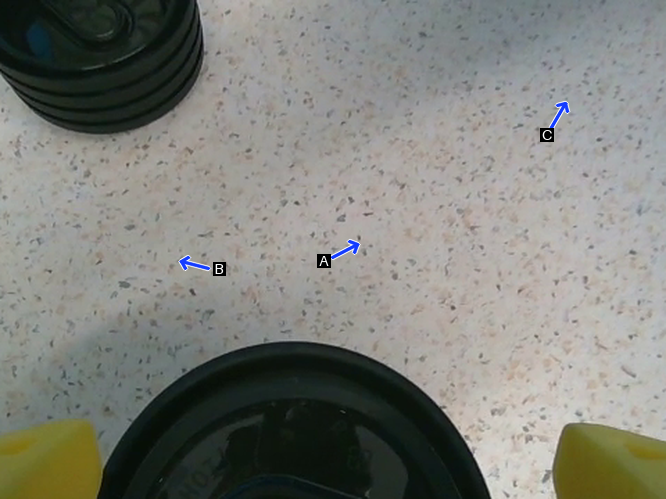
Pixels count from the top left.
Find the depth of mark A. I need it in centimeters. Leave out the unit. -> 23.5
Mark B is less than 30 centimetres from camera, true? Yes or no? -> yes
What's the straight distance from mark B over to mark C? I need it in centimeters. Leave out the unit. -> 19.6
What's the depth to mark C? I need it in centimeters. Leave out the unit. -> 26.4
